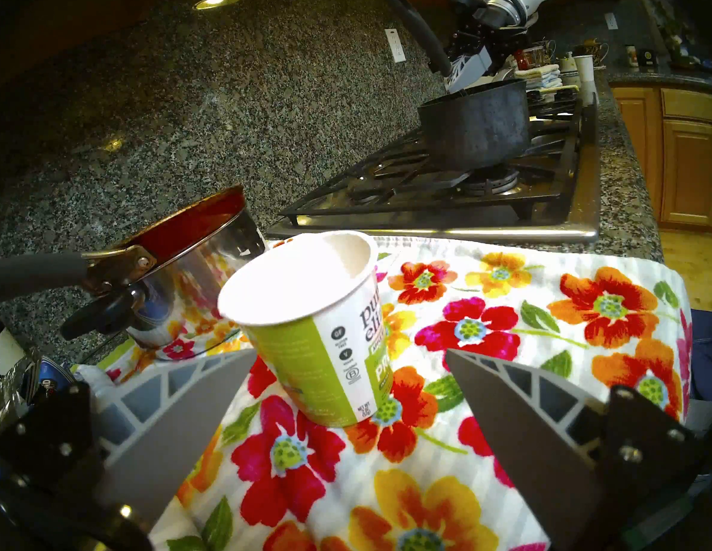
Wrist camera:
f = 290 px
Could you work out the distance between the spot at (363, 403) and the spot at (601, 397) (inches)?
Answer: About 4.9 inches
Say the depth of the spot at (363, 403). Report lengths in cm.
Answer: About 15.9 centimeters
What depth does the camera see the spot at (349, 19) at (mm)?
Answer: About 721 millimeters
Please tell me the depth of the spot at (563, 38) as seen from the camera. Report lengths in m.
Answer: About 1.308 meters
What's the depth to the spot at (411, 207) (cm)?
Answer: About 37.7 centimeters
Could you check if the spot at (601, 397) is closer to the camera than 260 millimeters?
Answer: Yep
